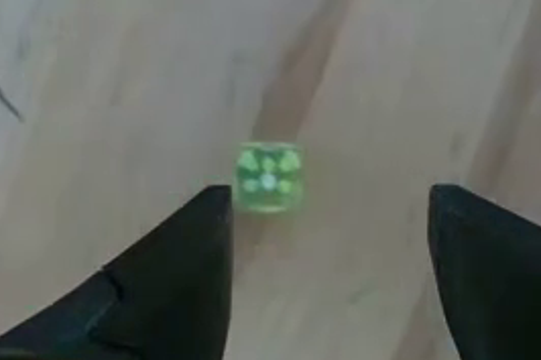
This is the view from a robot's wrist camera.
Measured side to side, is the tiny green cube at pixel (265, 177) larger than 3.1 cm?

no

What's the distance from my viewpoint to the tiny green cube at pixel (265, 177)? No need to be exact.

About 6 in from the camera.

